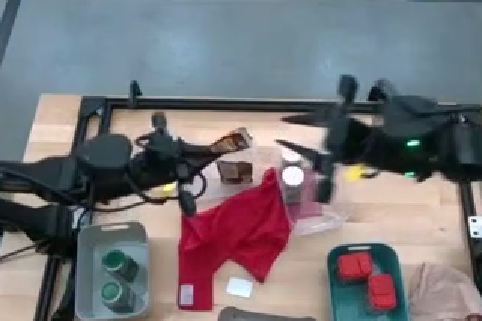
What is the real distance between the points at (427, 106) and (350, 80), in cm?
12.6
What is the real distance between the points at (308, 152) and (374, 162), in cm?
9.2
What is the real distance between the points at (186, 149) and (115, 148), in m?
0.129
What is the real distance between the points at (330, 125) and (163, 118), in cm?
30.9
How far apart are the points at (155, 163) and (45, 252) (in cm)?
39.0
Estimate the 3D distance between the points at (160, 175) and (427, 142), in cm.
39.6
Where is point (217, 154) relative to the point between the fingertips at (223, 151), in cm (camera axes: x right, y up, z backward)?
-0.9, -0.6, 1.1
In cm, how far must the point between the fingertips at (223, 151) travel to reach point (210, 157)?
3.0
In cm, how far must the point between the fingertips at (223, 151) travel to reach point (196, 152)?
4.9
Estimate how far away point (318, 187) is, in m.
0.651
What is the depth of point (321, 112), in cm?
66.5
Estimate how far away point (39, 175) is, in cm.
73.1
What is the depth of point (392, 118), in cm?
56.4
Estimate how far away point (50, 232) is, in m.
0.893
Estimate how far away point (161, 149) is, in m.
0.713
